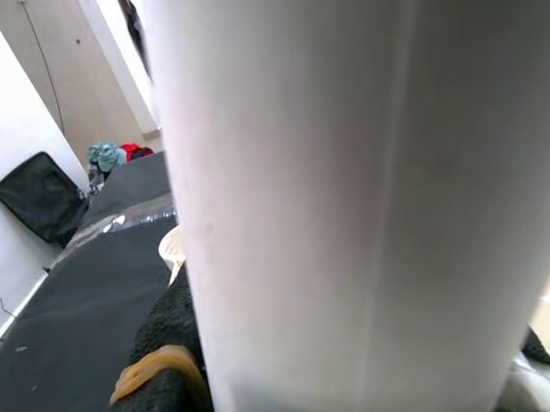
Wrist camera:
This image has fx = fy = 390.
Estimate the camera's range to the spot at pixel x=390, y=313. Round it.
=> Somewhere near 5 centimeters.
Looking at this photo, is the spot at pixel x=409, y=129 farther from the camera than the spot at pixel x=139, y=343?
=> no
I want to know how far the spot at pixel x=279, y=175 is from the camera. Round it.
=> I'd estimate 5 centimeters.
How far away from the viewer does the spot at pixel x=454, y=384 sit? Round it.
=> Looks like 6 centimeters.
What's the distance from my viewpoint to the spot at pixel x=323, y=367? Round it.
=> The camera is 6 centimeters from the spot at pixel x=323, y=367.
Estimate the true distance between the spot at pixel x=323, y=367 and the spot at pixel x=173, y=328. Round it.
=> approx 3 centimeters
